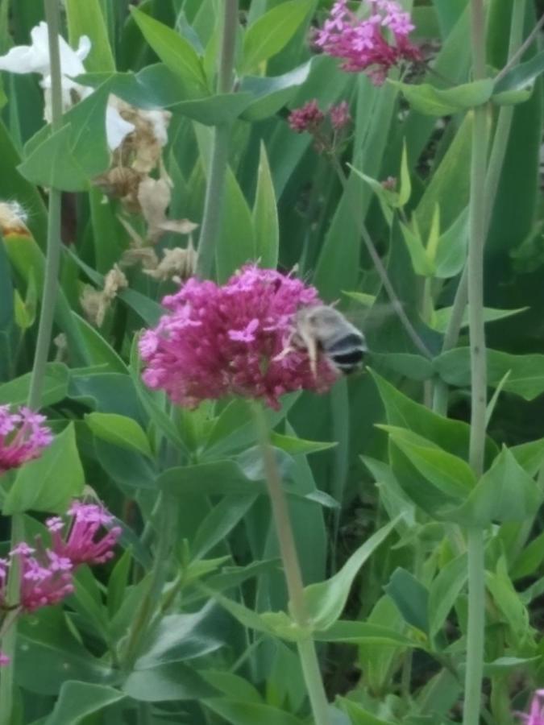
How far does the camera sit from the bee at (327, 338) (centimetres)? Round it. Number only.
38
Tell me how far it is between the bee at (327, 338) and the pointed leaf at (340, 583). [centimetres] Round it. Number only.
5
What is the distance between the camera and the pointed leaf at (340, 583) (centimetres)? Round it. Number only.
37
